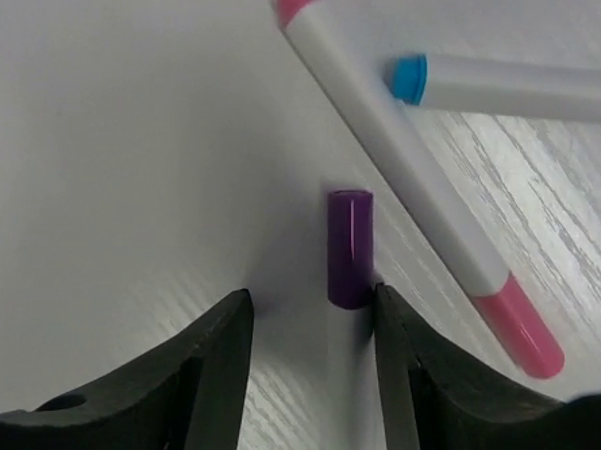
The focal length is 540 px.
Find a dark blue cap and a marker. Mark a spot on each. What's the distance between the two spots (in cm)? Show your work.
Dark blue cap: pixel (411, 69), depth ~ 13.0 cm
Marker: pixel (353, 85), depth ~ 13.2 cm
Offset in the image plane ~ 1.4 cm
Depth offset = 13.2 - 13.0 = 0.2 cm
Straight-line distance = sqrt(offset in the image plane**2 + depth offset**2) = sqrt(1.4**2 + 0.2**2) = 1.4 cm
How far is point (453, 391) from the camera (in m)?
0.08
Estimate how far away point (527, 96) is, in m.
0.13
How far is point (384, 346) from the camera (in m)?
0.12
